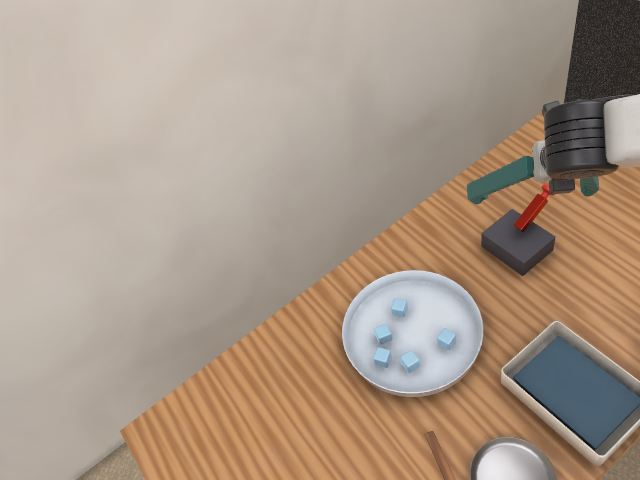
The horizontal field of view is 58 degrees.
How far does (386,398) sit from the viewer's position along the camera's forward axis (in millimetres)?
1157

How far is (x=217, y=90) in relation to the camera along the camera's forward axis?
4.841ft

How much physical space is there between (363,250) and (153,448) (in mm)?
636

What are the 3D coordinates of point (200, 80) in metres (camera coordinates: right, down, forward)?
(-0.294, -0.393, 1.430)

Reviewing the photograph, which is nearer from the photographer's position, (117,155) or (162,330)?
(117,155)

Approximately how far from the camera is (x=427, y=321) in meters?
1.240

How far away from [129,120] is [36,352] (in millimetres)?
705

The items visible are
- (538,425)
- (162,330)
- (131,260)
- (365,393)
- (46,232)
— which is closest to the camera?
(538,425)

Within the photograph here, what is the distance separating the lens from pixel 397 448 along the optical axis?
109.2 centimetres

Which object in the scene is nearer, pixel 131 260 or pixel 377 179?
pixel 131 260

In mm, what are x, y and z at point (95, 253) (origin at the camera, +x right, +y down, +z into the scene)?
(-589, 35, 1525)

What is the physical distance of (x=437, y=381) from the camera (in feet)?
3.780

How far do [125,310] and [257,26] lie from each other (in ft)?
2.896

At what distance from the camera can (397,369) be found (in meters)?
1.186

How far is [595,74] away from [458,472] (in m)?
1.110

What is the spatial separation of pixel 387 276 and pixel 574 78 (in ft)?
2.728

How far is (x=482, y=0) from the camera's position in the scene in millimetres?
1897

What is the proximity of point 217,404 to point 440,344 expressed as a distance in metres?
0.483

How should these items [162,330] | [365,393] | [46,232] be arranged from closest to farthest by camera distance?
[365,393]
[46,232]
[162,330]

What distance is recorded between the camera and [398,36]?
1757 mm

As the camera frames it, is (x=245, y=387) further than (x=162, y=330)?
No

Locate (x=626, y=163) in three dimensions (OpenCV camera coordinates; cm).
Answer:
(38.7, -9.7, 73.3)

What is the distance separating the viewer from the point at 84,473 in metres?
2.000
